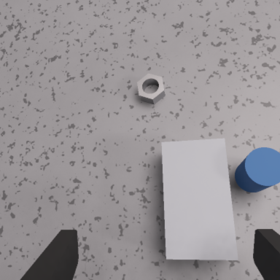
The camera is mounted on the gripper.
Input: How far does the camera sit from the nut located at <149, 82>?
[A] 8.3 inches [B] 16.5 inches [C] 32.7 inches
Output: A
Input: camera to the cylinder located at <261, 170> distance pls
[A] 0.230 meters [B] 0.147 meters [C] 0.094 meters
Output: B
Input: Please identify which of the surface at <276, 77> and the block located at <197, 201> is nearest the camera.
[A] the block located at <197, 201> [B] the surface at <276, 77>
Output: A
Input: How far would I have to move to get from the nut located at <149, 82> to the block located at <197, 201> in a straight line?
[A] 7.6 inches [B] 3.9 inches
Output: B
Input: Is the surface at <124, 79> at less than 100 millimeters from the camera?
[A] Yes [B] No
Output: B
